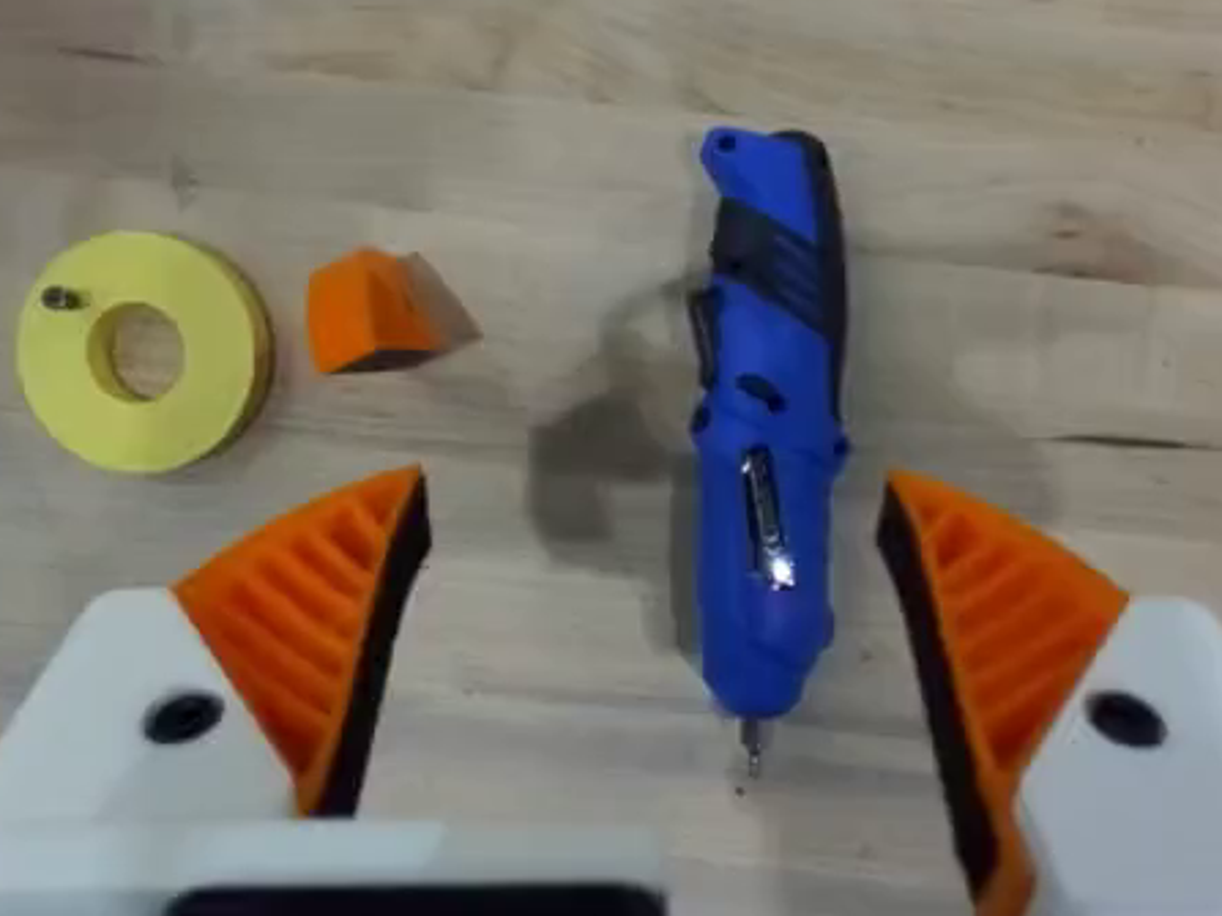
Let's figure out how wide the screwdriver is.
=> 0.053 meters
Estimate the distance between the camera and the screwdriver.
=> 0.340 meters
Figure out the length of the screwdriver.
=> 0.203 meters
